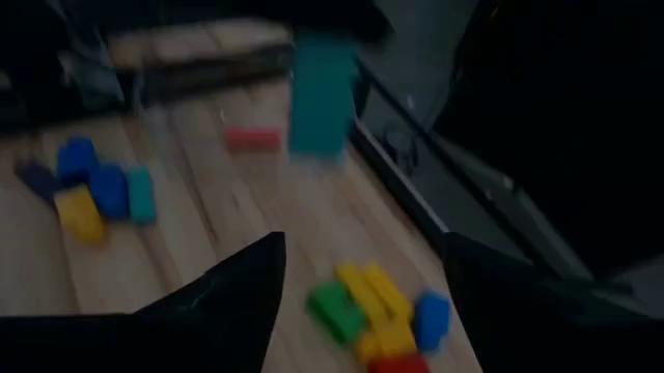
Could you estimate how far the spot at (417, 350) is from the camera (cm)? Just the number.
35.2
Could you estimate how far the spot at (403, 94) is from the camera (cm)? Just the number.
207.9
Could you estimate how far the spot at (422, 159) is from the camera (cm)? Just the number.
180.6
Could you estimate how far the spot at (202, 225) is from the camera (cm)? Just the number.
40.9
